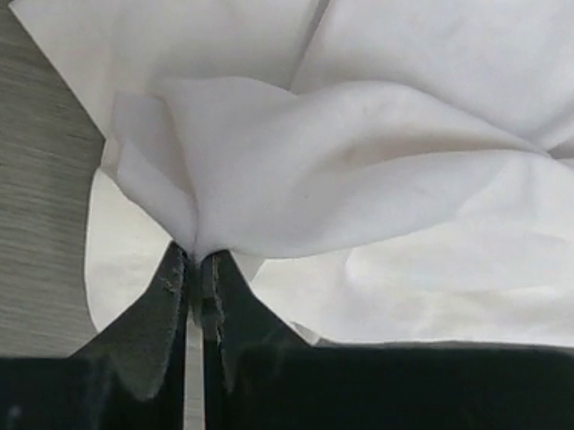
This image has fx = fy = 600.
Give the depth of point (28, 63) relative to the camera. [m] 0.244 m
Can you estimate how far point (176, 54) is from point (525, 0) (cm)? 16.5 cm
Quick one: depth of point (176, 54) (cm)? 25.6 cm
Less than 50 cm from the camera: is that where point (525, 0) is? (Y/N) Y
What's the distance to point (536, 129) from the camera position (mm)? 308 mm
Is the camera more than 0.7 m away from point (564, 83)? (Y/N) N
